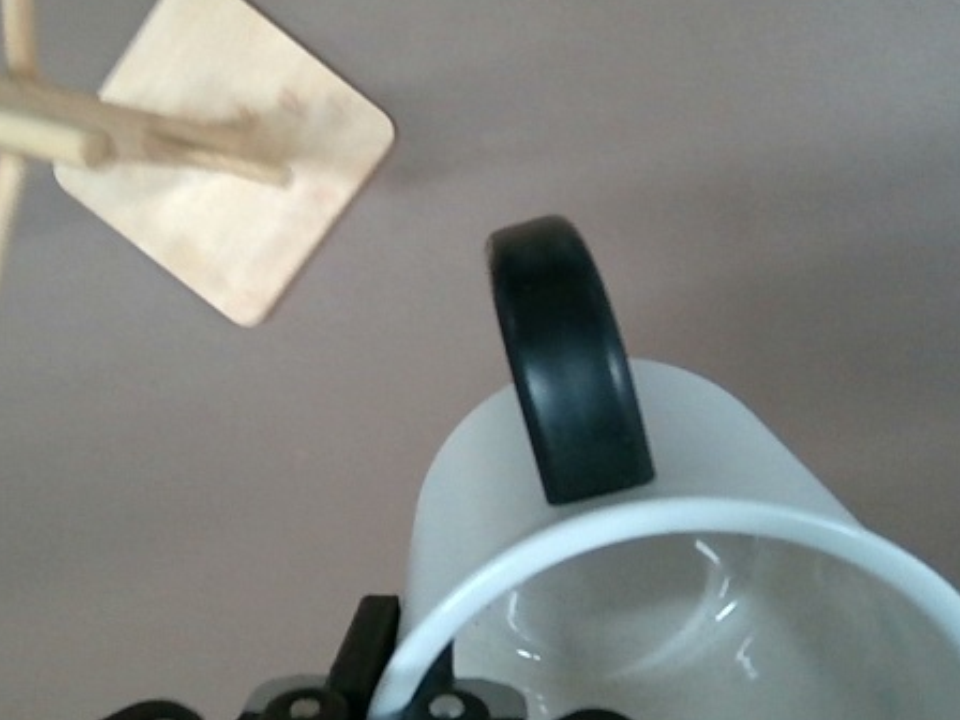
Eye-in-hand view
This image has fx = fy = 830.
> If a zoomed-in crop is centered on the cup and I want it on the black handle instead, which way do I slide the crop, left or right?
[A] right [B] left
B
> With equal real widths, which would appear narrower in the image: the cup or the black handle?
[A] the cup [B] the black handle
A
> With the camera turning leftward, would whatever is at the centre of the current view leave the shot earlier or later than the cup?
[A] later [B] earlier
A
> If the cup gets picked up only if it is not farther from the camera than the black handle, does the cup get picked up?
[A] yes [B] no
B
